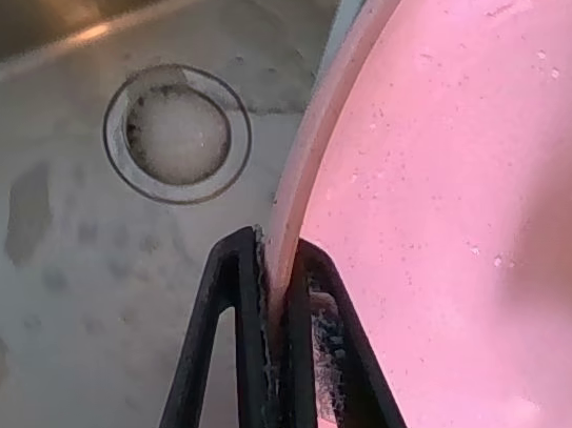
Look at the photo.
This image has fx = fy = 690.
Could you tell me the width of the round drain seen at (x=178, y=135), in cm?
Approx. 11.5 cm
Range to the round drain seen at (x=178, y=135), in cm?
Approx. 54.9 cm
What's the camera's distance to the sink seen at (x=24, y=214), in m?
Approx. 0.515 m
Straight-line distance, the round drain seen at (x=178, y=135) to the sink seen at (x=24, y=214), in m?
Approx. 0.137 m
